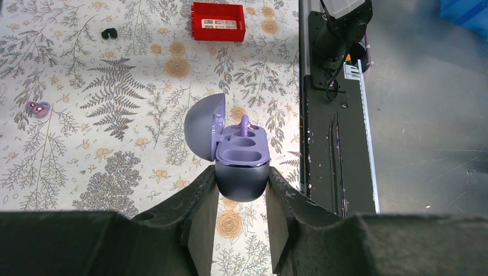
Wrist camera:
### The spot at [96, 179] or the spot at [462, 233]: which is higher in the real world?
the spot at [462, 233]

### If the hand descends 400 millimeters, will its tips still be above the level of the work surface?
no

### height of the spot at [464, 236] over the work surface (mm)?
365 millimeters

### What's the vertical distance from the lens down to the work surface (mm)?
396 millimeters

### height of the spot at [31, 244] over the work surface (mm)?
357 millimeters

